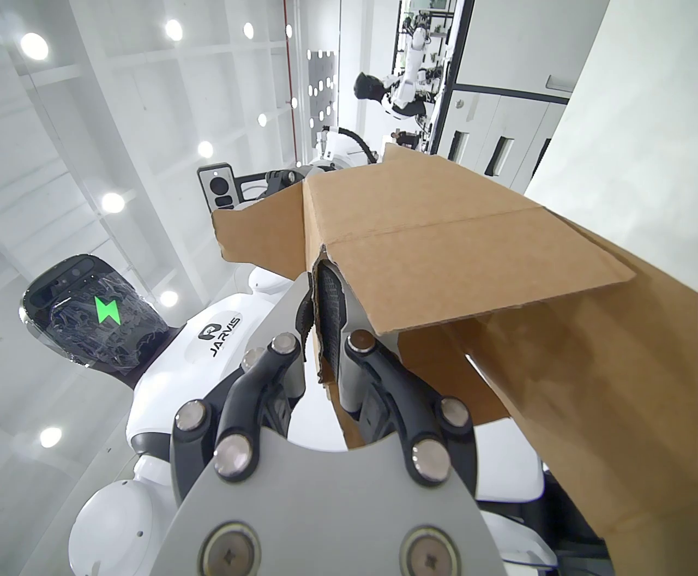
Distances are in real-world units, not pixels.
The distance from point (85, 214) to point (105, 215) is 0.25 metres.
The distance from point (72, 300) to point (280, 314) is 0.51 metres.
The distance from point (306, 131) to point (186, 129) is 2.57 metres.
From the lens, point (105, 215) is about 3.56 metres away.
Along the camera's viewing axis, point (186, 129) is 4.13 metres out.
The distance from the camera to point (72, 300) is 0.41 metres.
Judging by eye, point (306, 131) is 5.80 metres from the camera.
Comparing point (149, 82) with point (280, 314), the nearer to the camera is point (280, 314).
